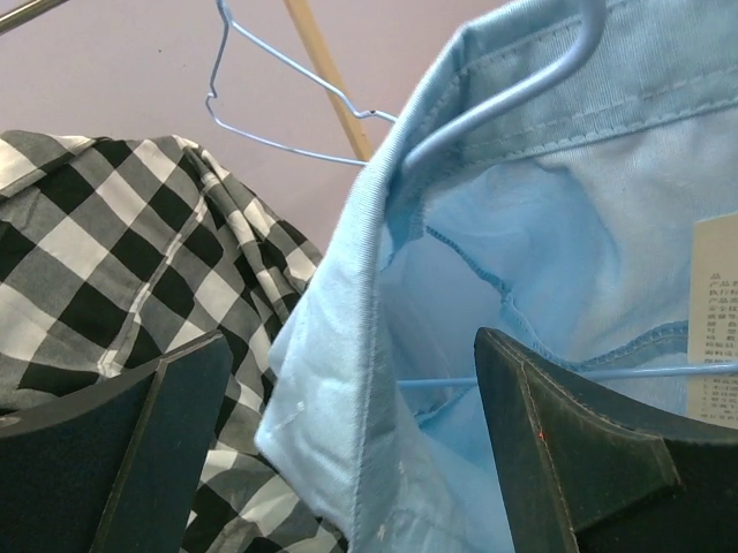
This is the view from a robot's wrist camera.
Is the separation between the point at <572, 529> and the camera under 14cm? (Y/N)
Y

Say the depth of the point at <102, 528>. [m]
0.078m

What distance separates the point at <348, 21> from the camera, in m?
0.619m

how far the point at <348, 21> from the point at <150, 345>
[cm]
50.6cm

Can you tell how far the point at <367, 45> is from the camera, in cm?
64.1cm

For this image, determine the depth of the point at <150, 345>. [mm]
365mm

